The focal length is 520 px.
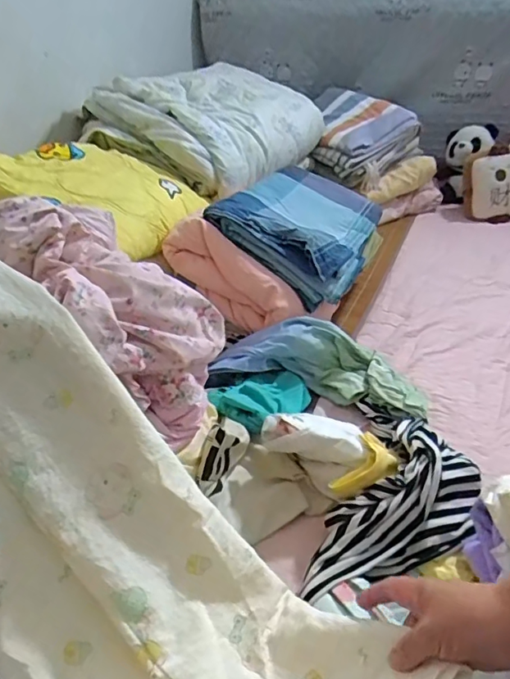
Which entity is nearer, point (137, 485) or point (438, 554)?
point (137, 485)

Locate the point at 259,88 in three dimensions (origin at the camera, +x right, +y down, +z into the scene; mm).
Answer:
(12, -657, 1375)

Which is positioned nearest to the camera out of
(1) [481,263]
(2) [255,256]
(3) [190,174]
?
(2) [255,256]

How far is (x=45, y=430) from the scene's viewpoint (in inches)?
20.71

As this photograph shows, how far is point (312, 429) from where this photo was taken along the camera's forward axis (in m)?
0.706

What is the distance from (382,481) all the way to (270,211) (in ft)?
1.878

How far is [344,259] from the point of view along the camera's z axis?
964 millimetres

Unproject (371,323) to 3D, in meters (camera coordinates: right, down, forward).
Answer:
(0.252, -0.033, 1.122)

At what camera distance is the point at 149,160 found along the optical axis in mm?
1144

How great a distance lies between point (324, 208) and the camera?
3.644ft

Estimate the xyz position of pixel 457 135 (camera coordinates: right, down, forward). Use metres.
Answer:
(0.607, -0.610, 1.569)

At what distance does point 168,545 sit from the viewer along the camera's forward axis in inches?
21.13

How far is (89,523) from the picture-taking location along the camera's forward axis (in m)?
0.519

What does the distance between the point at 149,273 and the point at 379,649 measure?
0.473m

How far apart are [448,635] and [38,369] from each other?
17.34 inches

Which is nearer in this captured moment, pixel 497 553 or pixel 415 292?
pixel 497 553

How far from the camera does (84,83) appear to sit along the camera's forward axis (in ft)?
5.948

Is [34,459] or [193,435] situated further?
[193,435]

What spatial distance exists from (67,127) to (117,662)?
1247 mm

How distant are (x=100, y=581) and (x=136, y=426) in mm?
155

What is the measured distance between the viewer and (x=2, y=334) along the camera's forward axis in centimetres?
52.6

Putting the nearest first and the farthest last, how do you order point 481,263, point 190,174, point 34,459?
point 34,459 < point 190,174 < point 481,263

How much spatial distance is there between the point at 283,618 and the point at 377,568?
157 millimetres
